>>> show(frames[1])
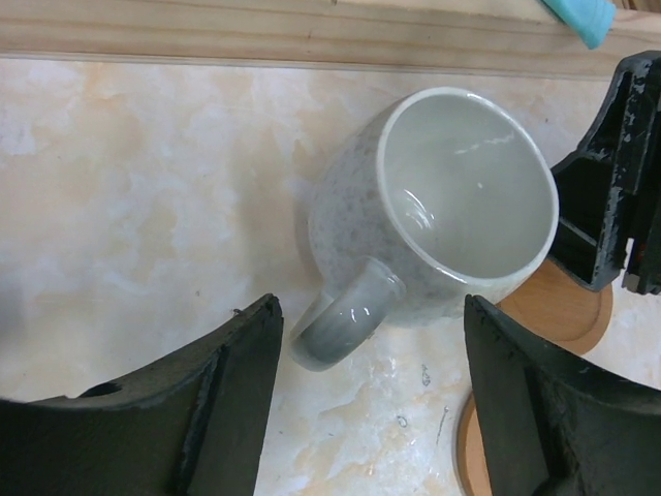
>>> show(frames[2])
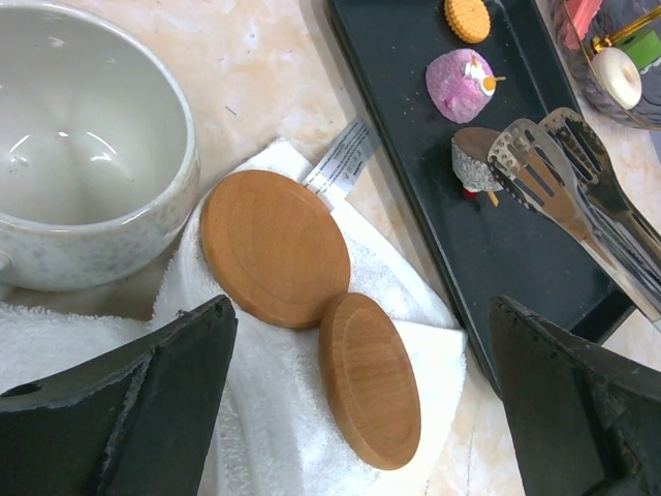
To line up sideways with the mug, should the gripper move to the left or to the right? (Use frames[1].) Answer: right
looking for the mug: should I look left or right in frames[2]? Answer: left
